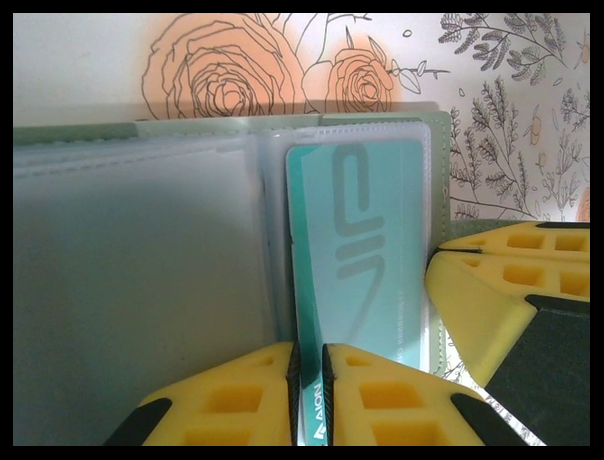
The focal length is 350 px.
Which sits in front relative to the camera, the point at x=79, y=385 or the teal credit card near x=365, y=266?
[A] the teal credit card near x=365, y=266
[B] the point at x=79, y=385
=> B
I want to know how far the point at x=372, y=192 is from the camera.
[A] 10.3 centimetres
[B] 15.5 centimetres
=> A
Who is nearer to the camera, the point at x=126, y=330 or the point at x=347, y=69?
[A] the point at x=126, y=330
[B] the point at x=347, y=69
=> A
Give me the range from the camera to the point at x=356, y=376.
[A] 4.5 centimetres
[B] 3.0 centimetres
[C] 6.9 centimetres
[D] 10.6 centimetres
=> C
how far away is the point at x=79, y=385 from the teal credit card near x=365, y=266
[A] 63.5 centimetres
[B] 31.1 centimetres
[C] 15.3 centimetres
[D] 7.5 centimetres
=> D
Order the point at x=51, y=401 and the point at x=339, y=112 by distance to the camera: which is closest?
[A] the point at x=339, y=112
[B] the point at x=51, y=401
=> B
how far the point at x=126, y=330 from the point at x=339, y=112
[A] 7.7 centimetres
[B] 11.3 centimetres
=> A
